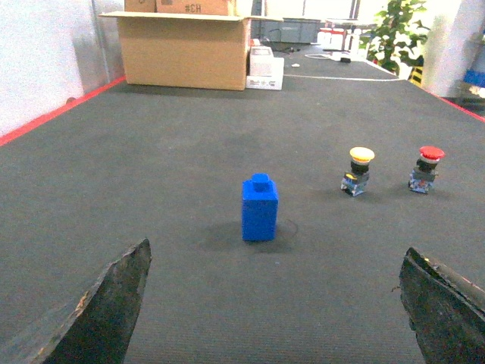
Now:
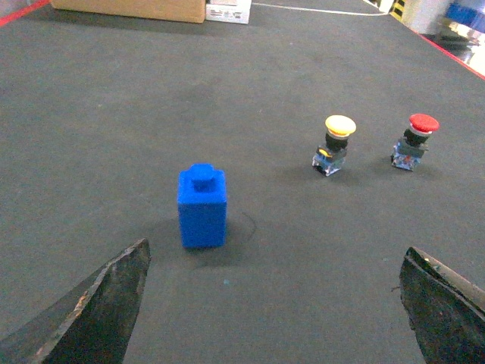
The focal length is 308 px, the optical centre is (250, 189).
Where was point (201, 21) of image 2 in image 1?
[243, 89]
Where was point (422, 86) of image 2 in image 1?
[436, 133]
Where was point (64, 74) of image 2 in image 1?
[140, 127]
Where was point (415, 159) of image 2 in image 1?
[429, 183]
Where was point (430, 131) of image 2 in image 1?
[437, 159]
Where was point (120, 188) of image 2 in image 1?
[191, 201]
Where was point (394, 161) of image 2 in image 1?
[411, 185]
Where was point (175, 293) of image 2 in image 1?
[239, 268]
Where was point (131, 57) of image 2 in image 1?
[190, 115]
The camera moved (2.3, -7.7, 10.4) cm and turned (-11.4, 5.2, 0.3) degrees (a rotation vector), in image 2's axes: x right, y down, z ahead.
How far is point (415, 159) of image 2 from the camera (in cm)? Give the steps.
Same point in image 1: (429, 183)
Lens distortion: small
Without the rotation = (429, 183) rotated by (11.4, -5.2, -0.3) degrees = (397, 122)
Parallax in y = 122 - 159 = -37 px
Pixels from centre = 122 - 189 = -67 px
Depth = (focal length * move down - pixels from centre * move ahead) / parallax = (308 * (-7.7) - (-67) * 10.4) / (-37) = (-2371.6 - (-696.8)) / (-37) = -1674.8 / (-37) = 45.3 cm
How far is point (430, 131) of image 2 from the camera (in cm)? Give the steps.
Same point in image 1: (437, 159)
Lens distortion: small
Without the rotation = (437, 159) rotated by (11.4, -5.2, -0.3) degrees = (407, 97)
Parallax in y = 97 - 131 = -34 px
Pixels from centre = 97 - 189 = -92 px
Depth = (focal length * move down - pixels from centre * move ahead) / parallax = (308 * (-7.7) - (-92) * 10.4) / (-34) = (-2371.6 - (-956.8)) / (-34) = -1414.8 / (-34) = 41.6 cm
